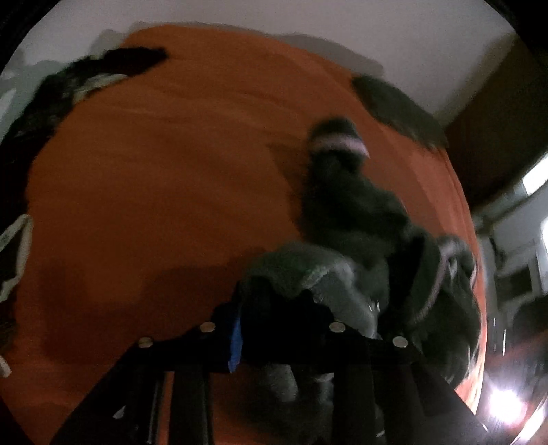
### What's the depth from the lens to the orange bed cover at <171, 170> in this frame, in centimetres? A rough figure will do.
I'd estimate 24 cm.

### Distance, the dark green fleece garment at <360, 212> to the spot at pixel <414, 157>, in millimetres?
Just about 389 mm.

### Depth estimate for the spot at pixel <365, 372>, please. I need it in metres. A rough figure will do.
The camera is 0.05 m from the spot at pixel <365, 372>.

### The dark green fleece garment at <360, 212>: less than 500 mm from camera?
Yes

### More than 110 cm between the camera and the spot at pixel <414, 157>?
No

